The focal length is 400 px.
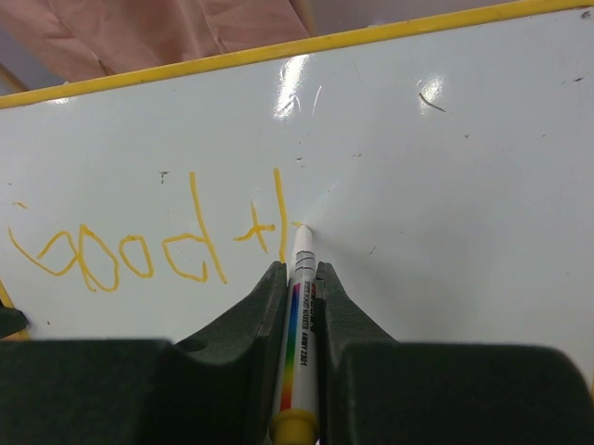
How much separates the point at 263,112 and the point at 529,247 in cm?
13.4

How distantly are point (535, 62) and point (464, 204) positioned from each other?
2.44 inches

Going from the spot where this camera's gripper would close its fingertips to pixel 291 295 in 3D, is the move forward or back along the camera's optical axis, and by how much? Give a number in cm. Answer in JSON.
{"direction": "back", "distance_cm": 2.7}

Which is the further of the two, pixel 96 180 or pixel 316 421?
pixel 96 180

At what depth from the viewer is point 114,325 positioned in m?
0.25

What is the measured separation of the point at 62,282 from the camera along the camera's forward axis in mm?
245

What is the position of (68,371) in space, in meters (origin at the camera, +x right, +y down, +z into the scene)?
(-0.019, 0.013, 0.035)

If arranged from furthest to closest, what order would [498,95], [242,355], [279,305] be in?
[498,95]
[279,305]
[242,355]

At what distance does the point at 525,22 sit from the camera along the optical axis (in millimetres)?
142

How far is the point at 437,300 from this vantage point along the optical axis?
19.3 cm

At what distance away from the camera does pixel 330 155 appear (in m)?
0.18

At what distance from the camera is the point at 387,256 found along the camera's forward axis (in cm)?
19.1

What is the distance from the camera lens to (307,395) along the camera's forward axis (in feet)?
0.27

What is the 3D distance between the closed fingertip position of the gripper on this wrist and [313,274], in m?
0.01

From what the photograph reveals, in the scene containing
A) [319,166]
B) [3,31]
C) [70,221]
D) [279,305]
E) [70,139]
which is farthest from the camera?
[3,31]

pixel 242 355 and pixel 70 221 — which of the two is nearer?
pixel 242 355

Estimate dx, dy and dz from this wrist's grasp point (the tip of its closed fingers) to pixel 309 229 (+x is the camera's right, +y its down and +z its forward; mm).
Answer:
(3, -15, 43)

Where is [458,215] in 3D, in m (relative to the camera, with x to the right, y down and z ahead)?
(0.073, -0.003, 0.175)

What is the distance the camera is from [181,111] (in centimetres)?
18.7

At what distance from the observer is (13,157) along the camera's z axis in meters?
0.22

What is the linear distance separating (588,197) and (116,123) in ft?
0.71

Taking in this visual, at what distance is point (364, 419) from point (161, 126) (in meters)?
0.18

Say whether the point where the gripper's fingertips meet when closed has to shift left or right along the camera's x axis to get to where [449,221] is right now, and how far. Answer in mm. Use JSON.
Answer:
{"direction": "right", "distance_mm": 66}

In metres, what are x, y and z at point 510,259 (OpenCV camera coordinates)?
(0.098, 0.017, 0.177)

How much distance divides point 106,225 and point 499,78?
20.5 cm

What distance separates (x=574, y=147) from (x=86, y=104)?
0.22m

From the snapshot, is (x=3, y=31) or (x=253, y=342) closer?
(x=253, y=342)
